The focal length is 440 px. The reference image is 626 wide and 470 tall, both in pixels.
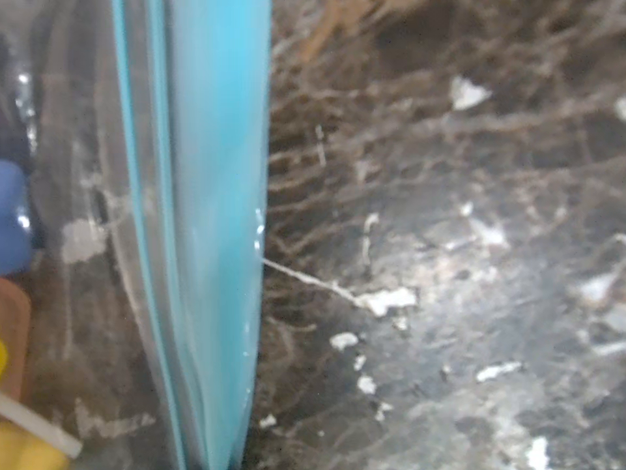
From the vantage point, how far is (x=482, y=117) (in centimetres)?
7.8

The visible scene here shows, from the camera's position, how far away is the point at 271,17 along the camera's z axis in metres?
0.068

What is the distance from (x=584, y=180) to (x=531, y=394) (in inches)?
1.53

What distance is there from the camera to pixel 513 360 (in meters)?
0.092

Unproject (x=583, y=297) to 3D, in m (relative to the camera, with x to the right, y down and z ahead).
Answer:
(0.046, 0.011, 0.090)

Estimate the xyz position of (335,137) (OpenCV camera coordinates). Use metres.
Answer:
(0.003, -0.015, 0.075)

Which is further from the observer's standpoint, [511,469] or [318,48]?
[511,469]

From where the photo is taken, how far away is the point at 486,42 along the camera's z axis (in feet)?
0.245

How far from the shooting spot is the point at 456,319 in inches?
3.46

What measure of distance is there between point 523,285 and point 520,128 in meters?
0.026

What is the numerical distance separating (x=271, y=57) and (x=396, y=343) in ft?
0.175

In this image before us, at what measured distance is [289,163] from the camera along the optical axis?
75 millimetres

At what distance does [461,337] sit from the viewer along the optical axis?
89mm

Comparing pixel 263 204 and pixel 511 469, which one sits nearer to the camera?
pixel 263 204

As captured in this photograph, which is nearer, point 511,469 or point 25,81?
point 25,81

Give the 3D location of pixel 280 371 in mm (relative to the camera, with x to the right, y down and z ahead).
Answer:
(-7, 25, 86)

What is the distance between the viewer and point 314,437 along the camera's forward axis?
0.300ft

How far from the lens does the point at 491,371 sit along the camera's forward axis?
0.093 metres

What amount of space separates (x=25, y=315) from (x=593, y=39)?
4.06 inches

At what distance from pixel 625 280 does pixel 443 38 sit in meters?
0.052

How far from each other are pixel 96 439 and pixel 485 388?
79mm
